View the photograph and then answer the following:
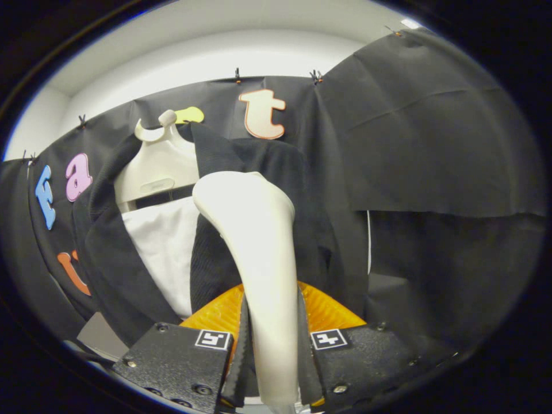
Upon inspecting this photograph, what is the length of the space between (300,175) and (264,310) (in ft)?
0.64

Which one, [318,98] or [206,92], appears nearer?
[206,92]

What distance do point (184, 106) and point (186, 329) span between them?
2.649 ft

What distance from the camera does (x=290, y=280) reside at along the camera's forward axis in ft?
0.37

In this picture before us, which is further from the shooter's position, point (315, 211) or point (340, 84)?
point (340, 84)

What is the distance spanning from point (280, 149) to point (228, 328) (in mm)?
238

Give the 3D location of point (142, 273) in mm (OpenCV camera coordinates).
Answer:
(-156, 89, 160)

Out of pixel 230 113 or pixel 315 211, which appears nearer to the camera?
pixel 315 211

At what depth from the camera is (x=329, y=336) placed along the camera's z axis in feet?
0.20

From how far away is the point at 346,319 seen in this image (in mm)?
79

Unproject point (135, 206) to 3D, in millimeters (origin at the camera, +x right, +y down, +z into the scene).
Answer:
(-185, -1, 191)

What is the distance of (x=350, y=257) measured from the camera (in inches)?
30.87

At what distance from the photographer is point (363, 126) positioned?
1.828 ft

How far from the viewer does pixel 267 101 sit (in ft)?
2.26

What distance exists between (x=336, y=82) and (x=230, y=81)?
0.46m

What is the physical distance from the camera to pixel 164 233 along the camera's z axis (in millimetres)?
187

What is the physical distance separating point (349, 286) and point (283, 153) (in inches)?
33.18

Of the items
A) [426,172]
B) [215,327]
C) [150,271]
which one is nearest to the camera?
[215,327]

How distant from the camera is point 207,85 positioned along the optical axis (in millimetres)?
595

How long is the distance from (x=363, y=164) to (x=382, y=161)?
0.304ft

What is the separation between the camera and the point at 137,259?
16.5 cm

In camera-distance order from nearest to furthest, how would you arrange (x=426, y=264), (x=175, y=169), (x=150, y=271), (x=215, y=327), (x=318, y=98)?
(x=215, y=327)
(x=150, y=271)
(x=175, y=169)
(x=426, y=264)
(x=318, y=98)

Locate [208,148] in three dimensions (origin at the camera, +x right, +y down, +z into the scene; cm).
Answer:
(-8.3, -8.4, 20.7)
